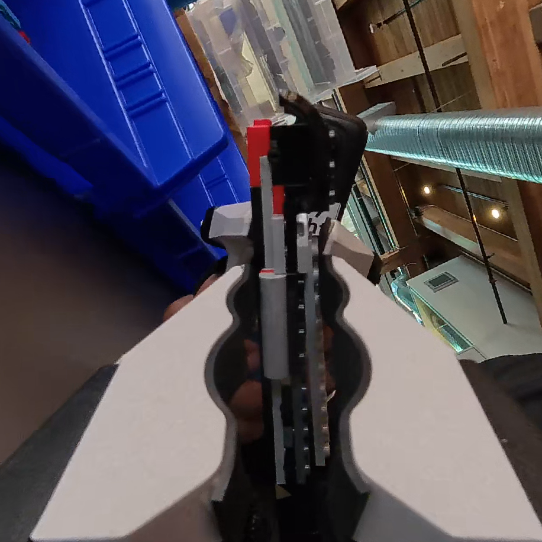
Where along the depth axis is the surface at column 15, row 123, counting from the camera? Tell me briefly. Looks like 0.209 metres.
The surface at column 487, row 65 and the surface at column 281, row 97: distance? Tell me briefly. About 4.092 metres, straight-line.
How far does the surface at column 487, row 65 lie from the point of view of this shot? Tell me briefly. Roughly 3.622 metres from the viewpoint.
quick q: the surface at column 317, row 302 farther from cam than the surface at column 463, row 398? Yes
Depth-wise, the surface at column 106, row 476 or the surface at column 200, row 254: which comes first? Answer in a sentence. It looks like the surface at column 106, row 476 is nearer.
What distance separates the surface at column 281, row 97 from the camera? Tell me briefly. Somewhere near 0.135 metres.
